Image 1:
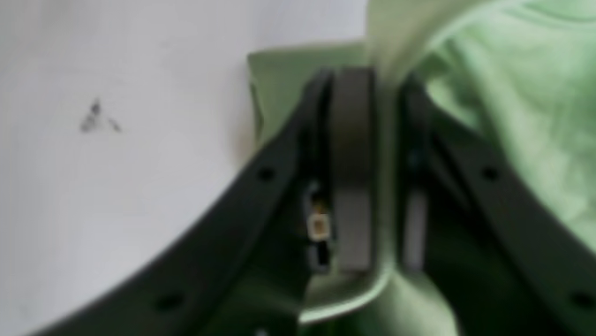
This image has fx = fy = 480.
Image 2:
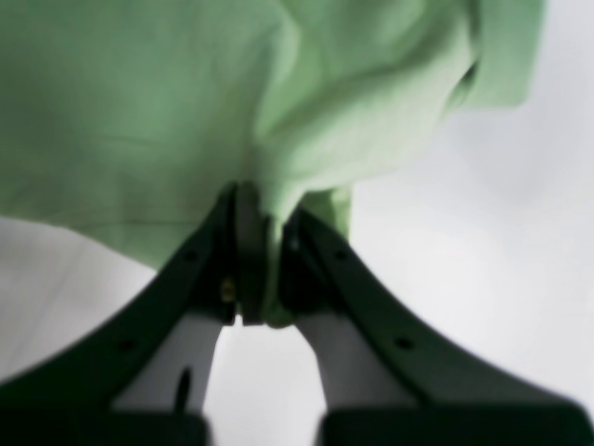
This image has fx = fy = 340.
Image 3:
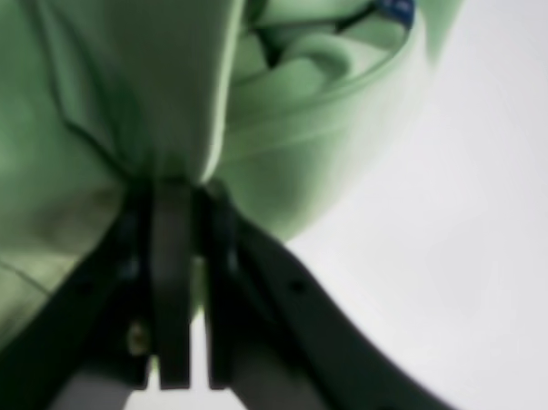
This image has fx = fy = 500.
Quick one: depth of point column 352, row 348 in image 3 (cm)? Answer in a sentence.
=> Point column 352, row 348 in image 3 sits 7.1 cm from the camera.
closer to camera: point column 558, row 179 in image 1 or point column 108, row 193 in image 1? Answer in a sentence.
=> When point column 558, row 179 in image 1 and point column 108, row 193 in image 1 are compared by distance to the camera, the closer is point column 558, row 179 in image 1.
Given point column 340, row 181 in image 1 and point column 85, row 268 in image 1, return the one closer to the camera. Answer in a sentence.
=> In the depth comparison of point column 340, row 181 in image 1 and point column 85, row 268 in image 1, the closer one is point column 340, row 181 in image 1.
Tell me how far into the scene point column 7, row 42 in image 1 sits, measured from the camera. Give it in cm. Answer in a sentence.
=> The range from the camera to point column 7, row 42 in image 1 is 22.8 cm.
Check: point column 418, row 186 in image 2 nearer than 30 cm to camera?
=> Yes
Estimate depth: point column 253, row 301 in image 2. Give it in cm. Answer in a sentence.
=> From the lens, point column 253, row 301 in image 2 is about 9.8 cm away.
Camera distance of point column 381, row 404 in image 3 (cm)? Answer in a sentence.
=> Point column 381, row 404 in image 3 sits 6.2 cm from the camera.
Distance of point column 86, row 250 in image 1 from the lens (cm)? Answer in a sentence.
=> The camera sees point column 86, row 250 in image 1 at a depth of 22.0 cm.
